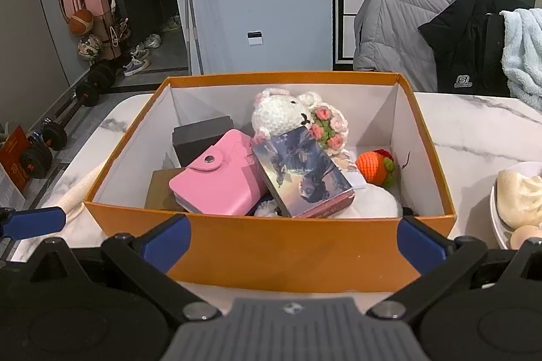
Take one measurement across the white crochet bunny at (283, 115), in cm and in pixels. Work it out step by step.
True span ≈ 6.2 cm
Endpoints: (252, 115), (312, 115)
Span in pixels = 312 − 252 = 60 px
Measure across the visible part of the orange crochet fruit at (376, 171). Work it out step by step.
True span ≈ 4.0 cm
Endpoints: (364, 152), (383, 182)
Span in pixels = √((383 − 364)² + (182 − 152)²) = 36 px
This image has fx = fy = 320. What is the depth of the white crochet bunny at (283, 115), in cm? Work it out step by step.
Depth = focal length × true span / span in pixels = 320 × 6.2 / 60 = 33.1 cm
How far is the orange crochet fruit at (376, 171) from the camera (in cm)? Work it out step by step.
Depth = focal length × true span / span in pixels = 320 × 4.0 / 36 = 35.6 cm
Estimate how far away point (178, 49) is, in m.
2.626
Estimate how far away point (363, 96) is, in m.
0.373
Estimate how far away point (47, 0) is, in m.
1.714
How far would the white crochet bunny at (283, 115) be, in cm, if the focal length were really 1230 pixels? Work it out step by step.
Depth = focal length × true span / span in pixels = 1230 × 6.2 / 60 = 127.1 cm
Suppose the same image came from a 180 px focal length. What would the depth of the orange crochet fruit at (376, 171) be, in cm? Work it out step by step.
Depth = focal length × true span / span in pixels = 180 × 4.0 / 36 = 20.0 cm
